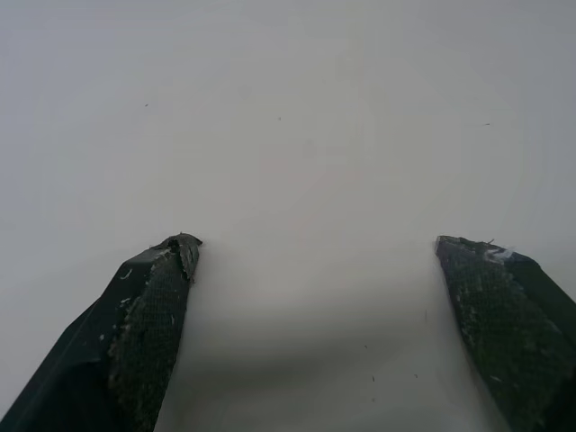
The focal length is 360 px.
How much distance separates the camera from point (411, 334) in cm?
9.3

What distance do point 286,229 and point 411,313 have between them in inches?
1.66

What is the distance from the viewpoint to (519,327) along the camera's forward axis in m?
0.067

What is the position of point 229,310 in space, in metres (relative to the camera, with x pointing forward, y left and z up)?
(0.097, 0.016, -0.026)

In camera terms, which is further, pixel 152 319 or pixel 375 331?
pixel 375 331

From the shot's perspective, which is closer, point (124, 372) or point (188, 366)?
point (124, 372)

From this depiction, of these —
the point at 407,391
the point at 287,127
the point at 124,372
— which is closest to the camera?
the point at 124,372

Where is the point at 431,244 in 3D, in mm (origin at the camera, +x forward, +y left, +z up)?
(102, -42, -8)

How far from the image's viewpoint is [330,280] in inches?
3.91

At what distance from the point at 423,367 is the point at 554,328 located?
37 mm

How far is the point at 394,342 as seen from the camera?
0.092 metres

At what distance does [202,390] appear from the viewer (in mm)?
88

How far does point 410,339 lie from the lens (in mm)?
92

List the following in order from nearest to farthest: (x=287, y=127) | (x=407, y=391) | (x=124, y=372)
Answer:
(x=124, y=372) < (x=407, y=391) < (x=287, y=127)

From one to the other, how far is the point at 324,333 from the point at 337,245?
25mm

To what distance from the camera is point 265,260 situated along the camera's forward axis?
10.3 centimetres

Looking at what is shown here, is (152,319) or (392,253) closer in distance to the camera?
(152,319)

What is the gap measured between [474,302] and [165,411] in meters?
0.078

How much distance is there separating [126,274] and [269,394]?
0.149 ft

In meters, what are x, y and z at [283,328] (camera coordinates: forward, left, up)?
(0.094, 0.001, -0.030)

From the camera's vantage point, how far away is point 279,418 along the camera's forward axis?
0.277 ft

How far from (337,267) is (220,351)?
39 mm

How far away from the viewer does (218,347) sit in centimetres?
9.2
